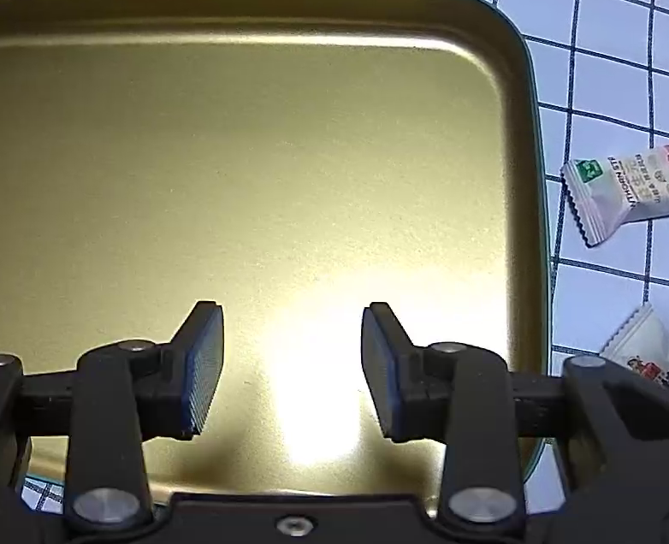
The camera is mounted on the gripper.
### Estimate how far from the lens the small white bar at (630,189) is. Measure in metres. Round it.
0.23 metres.

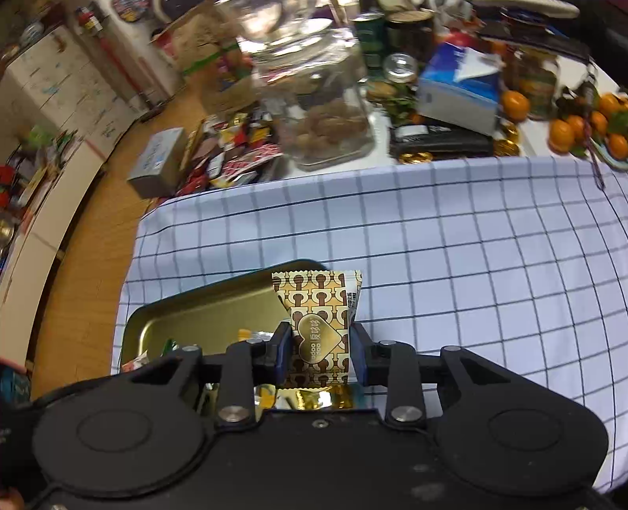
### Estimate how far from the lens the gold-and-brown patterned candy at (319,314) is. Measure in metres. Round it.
0.14 metres.

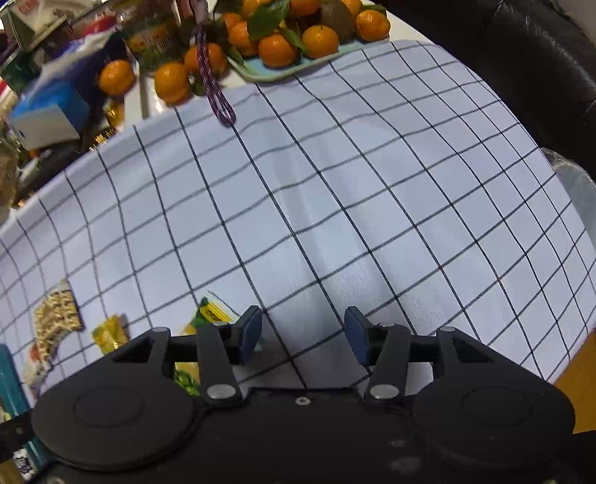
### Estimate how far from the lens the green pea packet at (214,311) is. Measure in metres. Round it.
0.16 metres.

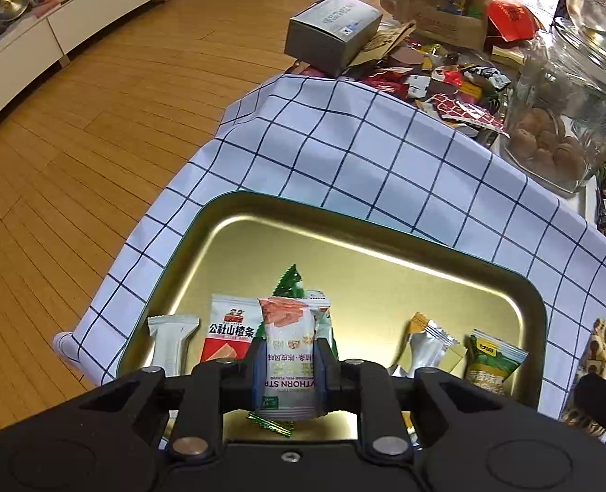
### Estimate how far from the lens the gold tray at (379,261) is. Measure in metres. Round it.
0.27 metres.

